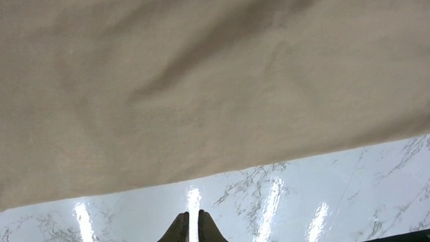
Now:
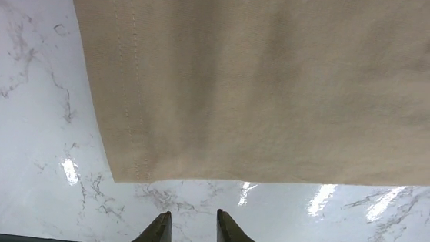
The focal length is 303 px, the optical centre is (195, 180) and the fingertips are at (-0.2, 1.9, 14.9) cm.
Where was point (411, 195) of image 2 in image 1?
[253, 182]
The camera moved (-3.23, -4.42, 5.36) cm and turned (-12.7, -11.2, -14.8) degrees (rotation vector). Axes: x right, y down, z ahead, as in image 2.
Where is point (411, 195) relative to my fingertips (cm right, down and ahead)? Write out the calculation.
Same point in image 1: (253, 182)
Lens distortion: small
Without the rotation = (253, 182) rotated by (12.7, 11.2, 14.8) degrees = (325, 137)
Parallax in x = 325 - 411 = -86 px
Pixels from centre = 325 - 195 = 130 px
Depth = (focal length · move right - pixels from centre · move ahead) / parallax = (303 · (-3.23) - 130 · 5.36) / (-86) = (-978.69 - 696.8) / (-86) = -1675.49 / (-86) = 19.5 cm
Right of the camera ≈ 14.1 cm
Down from the camera ≈ 1.0 cm
Offset = (right, down, depth) - fingertips = (14.1, 1.0, 19.5) - (-0.2, 1.9, 14.9) = (14.3, -0.9, 4.6) cm
Between the fingers? no
